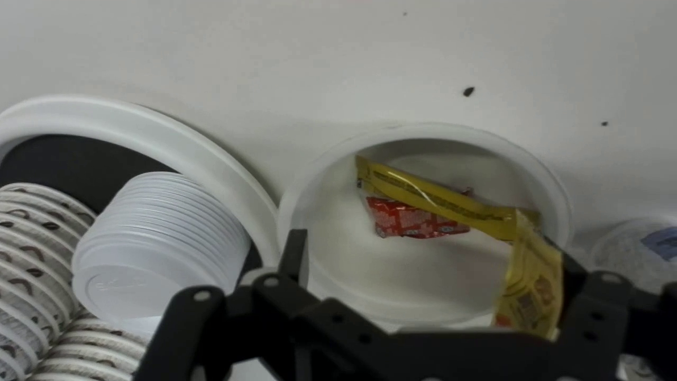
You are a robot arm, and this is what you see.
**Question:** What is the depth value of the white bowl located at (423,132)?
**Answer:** The white bowl located at (423,132) sits about 6.5 in away.

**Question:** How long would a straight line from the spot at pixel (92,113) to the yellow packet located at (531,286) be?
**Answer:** I get 9.2 in.

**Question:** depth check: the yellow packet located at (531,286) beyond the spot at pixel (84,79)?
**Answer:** No

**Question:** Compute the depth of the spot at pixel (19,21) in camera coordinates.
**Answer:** That's 8.5 in.

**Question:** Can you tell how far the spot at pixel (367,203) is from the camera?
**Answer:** Approximately 10.3 in.

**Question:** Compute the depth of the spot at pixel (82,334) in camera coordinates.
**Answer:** The spot at pixel (82,334) sits about 9.6 in away.

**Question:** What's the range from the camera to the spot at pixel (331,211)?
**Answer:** 10.3 in or so.

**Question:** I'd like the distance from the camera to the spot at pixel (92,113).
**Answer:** That's 8.5 in.

